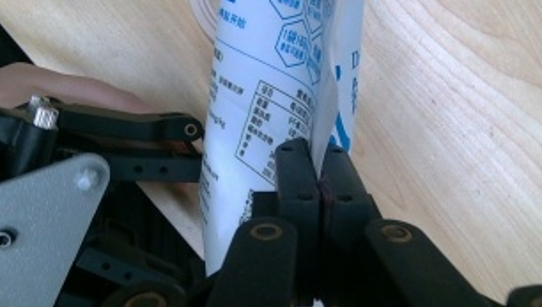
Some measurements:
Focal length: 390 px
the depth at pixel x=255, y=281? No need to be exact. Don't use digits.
Sixty millimetres.
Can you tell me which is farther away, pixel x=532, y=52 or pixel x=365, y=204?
Pixel x=532, y=52.
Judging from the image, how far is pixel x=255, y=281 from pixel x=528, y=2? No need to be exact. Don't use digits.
Two hundred ninety-eight millimetres.
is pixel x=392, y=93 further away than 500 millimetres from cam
No.
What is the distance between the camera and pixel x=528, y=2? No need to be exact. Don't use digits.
Two hundred sixty-three millimetres.
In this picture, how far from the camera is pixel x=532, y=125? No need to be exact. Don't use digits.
Two hundred sixty-seven millimetres.
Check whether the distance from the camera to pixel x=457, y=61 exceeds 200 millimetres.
Yes.
